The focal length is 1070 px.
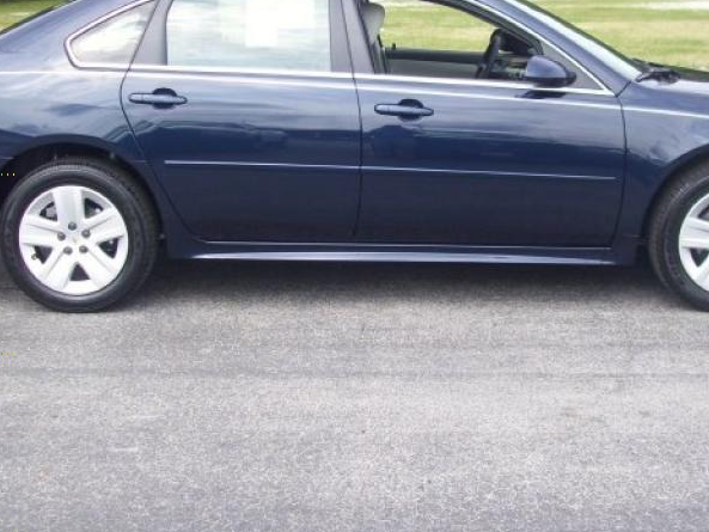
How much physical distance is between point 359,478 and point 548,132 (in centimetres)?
202

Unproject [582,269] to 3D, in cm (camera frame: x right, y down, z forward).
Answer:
(119, 2, 555)

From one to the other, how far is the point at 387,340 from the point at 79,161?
161cm

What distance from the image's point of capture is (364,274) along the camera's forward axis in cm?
553

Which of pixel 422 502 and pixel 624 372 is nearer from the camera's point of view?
pixel 422 502

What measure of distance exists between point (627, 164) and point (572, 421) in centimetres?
146

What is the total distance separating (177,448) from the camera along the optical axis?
3.54m

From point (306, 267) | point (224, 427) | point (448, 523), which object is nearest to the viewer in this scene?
point (448, 523)

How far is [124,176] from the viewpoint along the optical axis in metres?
4.83

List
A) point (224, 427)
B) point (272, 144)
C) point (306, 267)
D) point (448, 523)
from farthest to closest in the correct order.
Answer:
1. point (306, 267)
2. point (272, 144)
3. point (224, 427)
4. point (448, 523)

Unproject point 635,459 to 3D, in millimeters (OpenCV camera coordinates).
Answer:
(903, 621, 3446)

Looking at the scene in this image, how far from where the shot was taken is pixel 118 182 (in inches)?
188

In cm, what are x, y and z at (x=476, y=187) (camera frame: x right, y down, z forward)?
(54, -35, 473)

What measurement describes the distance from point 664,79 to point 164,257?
274 centimetres

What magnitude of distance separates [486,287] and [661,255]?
887 mm

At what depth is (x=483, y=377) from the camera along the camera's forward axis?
4127mm

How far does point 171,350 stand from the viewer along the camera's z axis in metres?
4.45

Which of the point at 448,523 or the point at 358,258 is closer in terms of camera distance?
the point at 448,523

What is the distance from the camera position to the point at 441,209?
4.77 metres

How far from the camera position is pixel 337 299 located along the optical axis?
201 inches

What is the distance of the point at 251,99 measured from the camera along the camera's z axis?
4709 millimetres

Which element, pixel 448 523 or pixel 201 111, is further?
pixel 201 111

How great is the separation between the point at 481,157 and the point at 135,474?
2129mm
